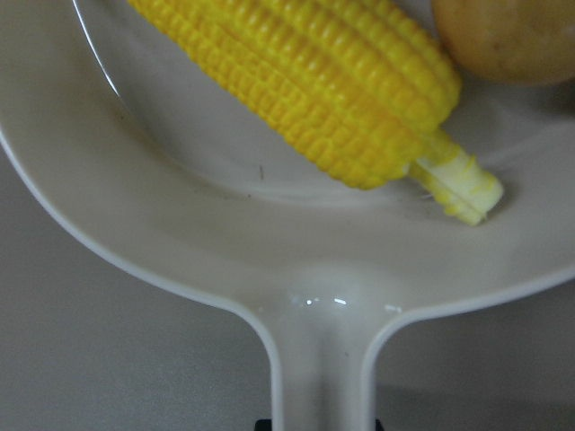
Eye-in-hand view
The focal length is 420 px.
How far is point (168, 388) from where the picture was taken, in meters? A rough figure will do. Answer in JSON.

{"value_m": 0.23}

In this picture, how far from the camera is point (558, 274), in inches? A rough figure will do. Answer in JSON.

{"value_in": 4}

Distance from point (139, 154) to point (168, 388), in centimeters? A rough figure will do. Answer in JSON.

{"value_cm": 13}

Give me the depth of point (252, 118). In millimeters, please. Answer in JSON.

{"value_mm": 166}

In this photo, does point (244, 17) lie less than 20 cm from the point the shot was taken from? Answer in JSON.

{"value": true}

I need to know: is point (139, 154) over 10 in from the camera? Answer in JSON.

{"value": false}

